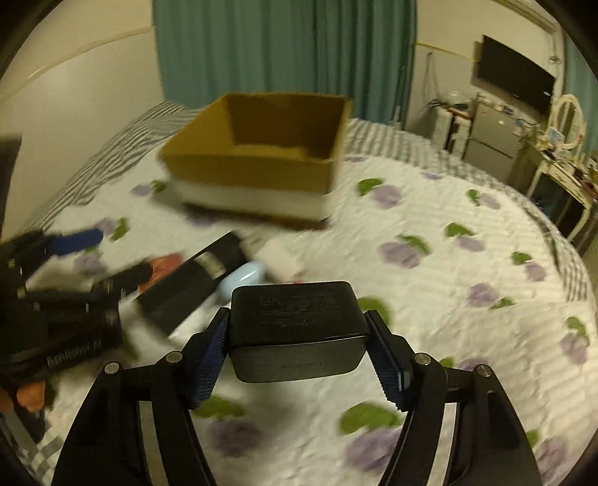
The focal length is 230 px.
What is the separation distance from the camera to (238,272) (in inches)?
8.48

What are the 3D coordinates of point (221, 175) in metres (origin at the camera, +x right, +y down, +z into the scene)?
(-0.085, -0.082, 0.235)

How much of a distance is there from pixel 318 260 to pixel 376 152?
0.250 m

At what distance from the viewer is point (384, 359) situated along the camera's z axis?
0.257ft

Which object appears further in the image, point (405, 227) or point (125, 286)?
point (405, 227)

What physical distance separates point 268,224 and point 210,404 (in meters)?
0.223

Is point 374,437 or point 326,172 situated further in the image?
point 326,172

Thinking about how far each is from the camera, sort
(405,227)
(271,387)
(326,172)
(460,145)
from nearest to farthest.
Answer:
1. (271,387)
2. (326,172)
3. (405,227)
4. (460,145)

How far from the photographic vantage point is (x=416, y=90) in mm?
1408

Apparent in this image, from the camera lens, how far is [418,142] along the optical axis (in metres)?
0.402

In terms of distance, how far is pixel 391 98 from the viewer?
1620 mm

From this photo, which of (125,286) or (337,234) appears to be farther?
(337,234)

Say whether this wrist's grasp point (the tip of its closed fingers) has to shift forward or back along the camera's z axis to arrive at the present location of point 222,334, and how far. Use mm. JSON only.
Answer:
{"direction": "back", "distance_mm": 38}

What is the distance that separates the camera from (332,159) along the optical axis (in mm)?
204

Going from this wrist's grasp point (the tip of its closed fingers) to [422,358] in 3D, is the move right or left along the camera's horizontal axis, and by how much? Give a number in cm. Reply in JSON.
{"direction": "right", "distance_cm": 4.5}

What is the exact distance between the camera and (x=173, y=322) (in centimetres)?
16.4

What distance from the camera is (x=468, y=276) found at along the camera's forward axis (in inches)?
8.58

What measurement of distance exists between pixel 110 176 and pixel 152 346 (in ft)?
1.271

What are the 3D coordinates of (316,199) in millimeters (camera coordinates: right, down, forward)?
(18, -55, 240)

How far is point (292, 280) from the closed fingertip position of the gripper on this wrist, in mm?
120

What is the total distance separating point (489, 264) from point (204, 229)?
38.0cm

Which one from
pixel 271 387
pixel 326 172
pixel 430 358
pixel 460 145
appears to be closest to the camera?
pixel 430 358

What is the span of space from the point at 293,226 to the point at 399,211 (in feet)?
0.499

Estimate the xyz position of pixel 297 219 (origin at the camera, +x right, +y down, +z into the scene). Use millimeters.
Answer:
(-2, -38, 284)

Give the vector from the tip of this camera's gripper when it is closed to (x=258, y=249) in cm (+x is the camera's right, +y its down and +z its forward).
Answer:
(-4.0, -3.7, 9.0)

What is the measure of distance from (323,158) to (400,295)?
0.853 ft

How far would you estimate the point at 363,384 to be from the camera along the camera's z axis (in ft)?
0.542
